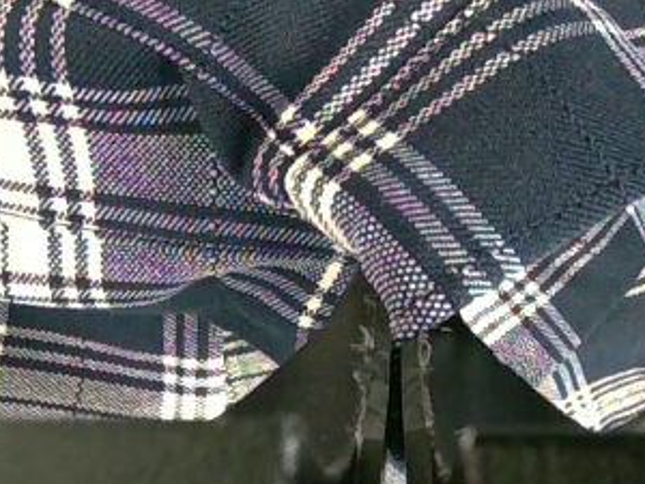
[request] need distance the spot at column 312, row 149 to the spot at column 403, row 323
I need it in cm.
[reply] about 3.2 cm
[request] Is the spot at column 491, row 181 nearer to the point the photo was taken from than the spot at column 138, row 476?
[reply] no
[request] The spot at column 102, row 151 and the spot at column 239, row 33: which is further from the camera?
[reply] the spot at column 102, row 151
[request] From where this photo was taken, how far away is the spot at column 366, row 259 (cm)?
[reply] about 11.5 cm
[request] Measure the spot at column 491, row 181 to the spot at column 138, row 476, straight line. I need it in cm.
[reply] about 8.8 cm
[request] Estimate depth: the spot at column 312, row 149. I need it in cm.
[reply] about 12.5 cm
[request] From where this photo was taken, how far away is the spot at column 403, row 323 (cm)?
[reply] about 10.8 cm
